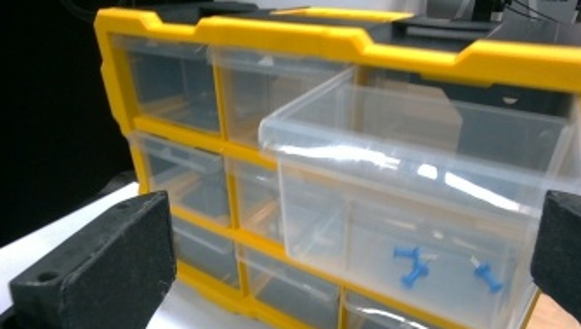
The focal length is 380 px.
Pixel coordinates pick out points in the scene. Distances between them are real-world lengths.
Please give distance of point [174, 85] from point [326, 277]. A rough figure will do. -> About 22 cm.
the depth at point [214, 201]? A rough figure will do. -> About 38 cm.
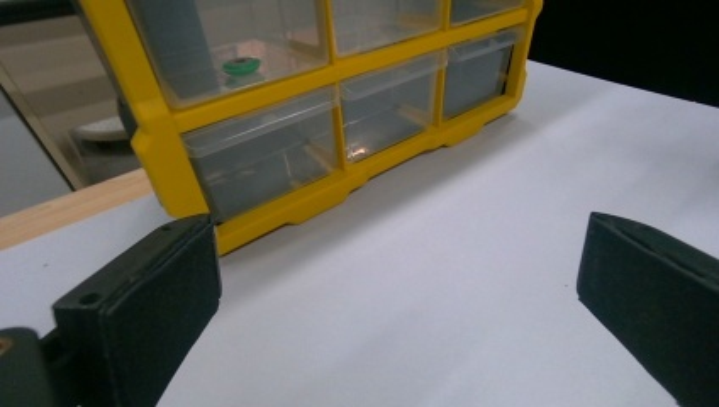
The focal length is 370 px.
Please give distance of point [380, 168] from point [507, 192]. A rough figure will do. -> About 12 cm.
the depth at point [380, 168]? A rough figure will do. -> About 35 cm.
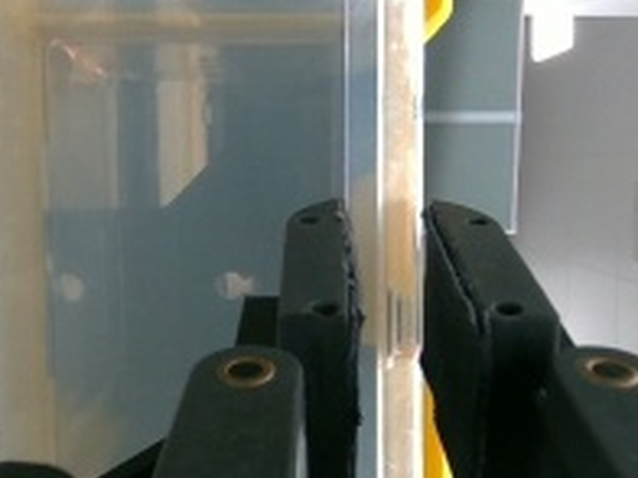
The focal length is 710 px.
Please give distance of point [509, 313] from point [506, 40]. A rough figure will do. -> About 216 cm.
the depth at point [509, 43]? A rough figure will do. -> About 209 cm.
